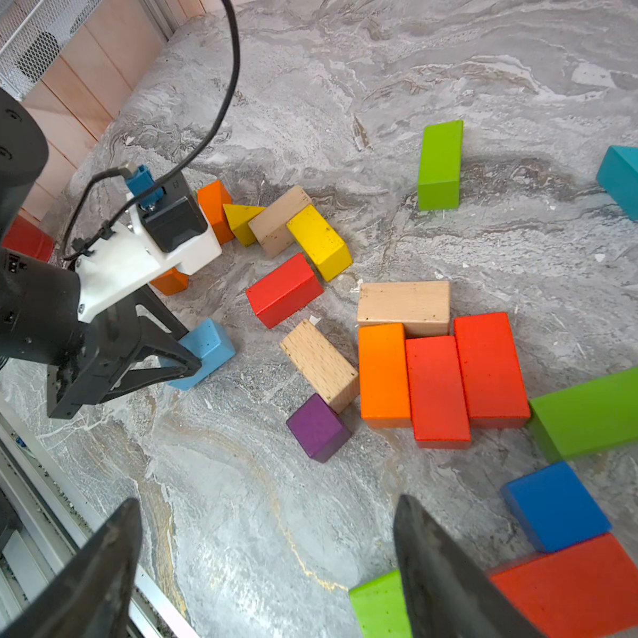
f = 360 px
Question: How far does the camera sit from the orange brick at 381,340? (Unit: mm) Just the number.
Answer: 241

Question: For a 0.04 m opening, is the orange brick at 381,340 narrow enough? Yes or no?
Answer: Yes

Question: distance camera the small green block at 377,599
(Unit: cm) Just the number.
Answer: 18.8

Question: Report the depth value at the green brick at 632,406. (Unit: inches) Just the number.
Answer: 6.9

